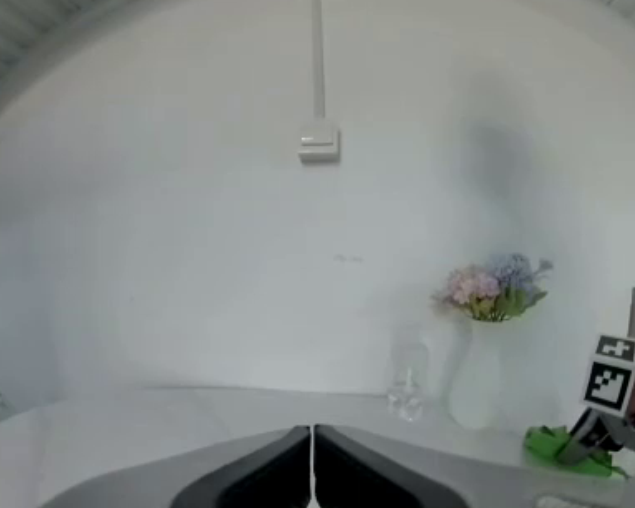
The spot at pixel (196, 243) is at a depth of 23.1 inches.
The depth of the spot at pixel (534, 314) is 18.3 inches.
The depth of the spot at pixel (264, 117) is 23.7 inches.
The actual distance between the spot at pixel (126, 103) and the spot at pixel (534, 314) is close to 50.6 inches.
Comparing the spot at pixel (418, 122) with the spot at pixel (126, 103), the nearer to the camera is the spot at pixel (418, 122).
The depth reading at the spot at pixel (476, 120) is 21.9 inches.
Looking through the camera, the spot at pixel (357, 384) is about 20.4 inches away.
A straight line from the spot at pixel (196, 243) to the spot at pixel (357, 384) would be 20.2 inches long.
